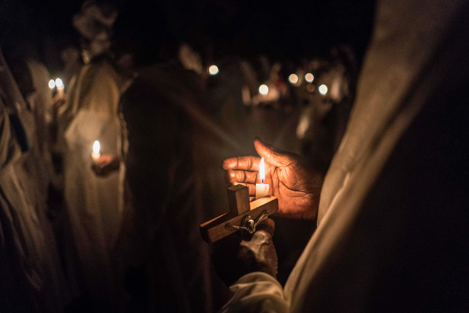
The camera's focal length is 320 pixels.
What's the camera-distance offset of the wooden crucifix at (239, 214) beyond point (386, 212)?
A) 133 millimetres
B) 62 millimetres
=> A) 133 millimetres
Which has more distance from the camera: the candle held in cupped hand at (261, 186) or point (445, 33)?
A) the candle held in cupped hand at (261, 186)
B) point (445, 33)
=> A) the candle held in cupped hand at (261, 186)
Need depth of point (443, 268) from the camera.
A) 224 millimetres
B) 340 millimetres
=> B) 340 millimetres
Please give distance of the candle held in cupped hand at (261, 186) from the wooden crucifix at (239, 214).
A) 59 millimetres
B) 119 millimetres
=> A) 59 millimetres
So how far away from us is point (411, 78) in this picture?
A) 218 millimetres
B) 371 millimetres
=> B) 371 millimetres
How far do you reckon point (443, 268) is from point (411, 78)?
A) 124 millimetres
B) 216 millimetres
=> B) 216 millimetres
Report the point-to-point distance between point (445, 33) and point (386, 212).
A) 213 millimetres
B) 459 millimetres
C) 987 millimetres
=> A) 213 millimetres
